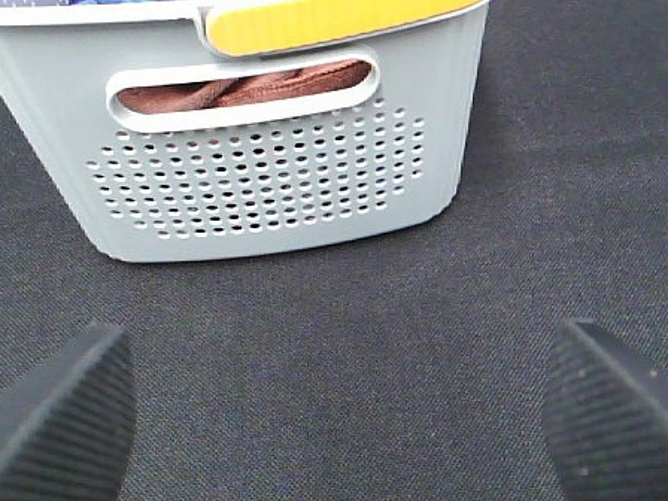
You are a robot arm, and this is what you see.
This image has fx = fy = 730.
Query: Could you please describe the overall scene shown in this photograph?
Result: A light grey plastic basket with rows of small holes rests on a dark, woven fabric surface, with a yellow object at its rim and reddish-brown material visible through its handle opening. Two dark, ridged gripper fingers extend into the view from the lower left and lower right corners. The area of fabric between the fingers is clear.
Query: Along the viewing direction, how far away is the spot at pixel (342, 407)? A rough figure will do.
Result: That's 39 cm.
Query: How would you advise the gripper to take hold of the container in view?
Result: It should grasp the container by the white-rimmed handle opening in its side, taking care not to catch the material inside.
